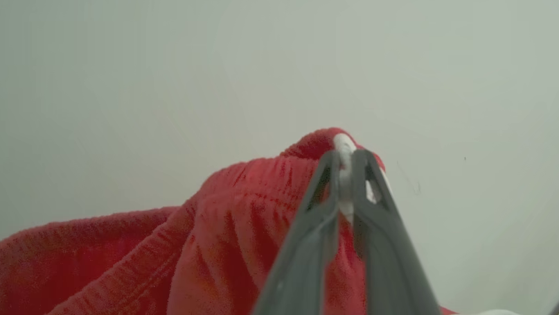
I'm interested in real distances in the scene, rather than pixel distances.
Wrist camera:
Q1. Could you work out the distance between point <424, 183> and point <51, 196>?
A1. 38.6 centimetres.

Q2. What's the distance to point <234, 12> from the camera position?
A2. 33.7 centimetres.

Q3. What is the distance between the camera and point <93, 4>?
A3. 29.9 centimetres.

